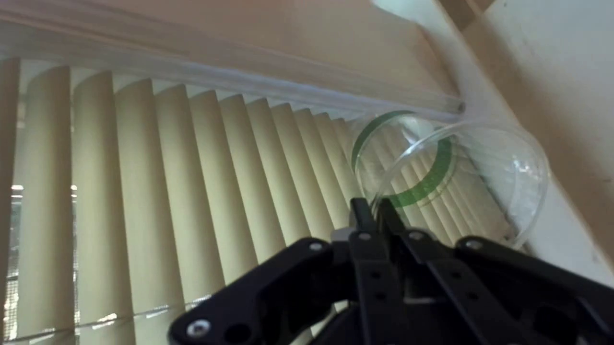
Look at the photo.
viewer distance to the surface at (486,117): 383 mm
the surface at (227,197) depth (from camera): 197 mm
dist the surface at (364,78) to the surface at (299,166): 123 mm
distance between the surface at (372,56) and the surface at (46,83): 264 mm
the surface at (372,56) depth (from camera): 344 mm
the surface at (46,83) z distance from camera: 186 mm
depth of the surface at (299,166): 241 mm
